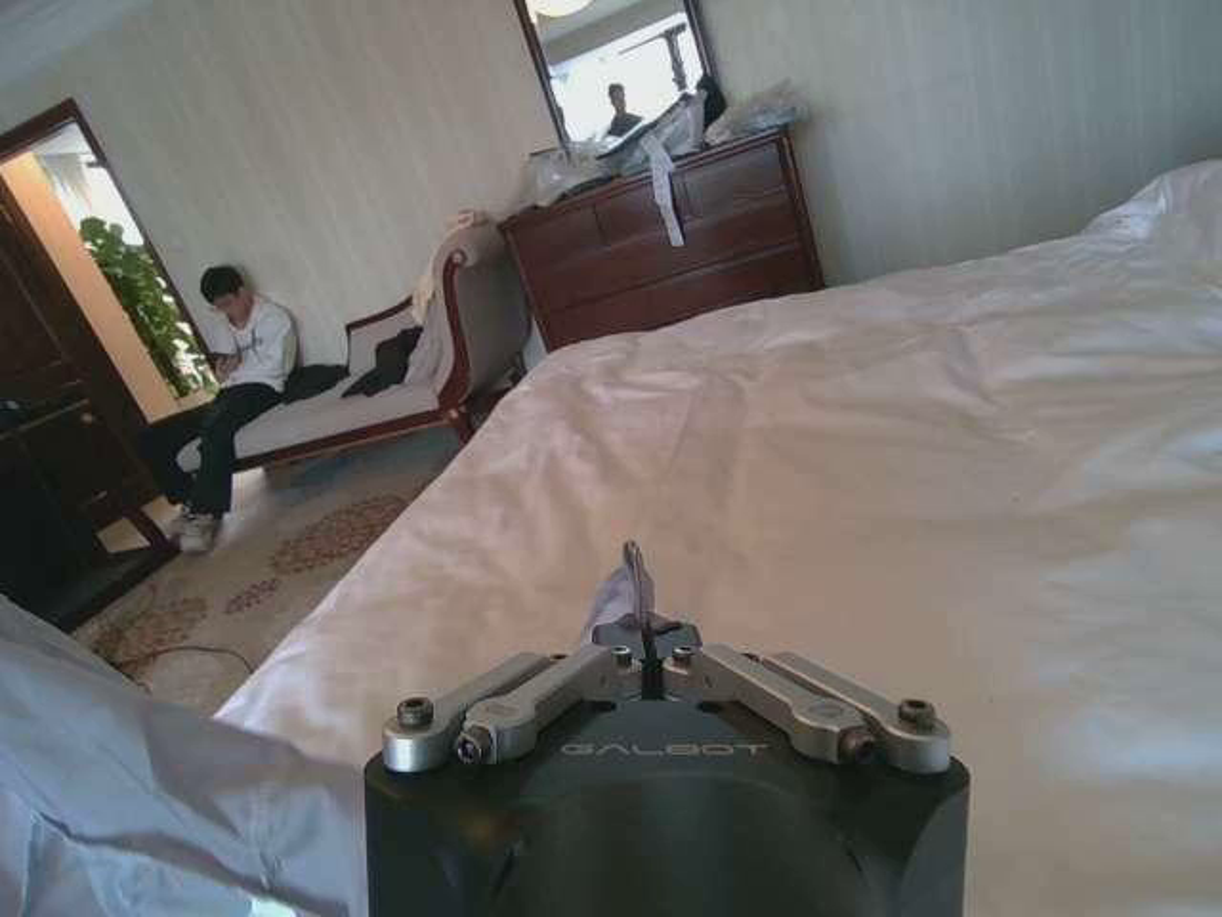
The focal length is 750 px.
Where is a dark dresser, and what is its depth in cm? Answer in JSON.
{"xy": [600, 266], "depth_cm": 299.8}
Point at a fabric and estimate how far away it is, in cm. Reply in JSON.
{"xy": [214, 421], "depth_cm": 352.7}
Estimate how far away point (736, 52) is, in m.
2.991
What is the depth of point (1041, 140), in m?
2.873
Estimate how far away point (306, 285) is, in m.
3.952
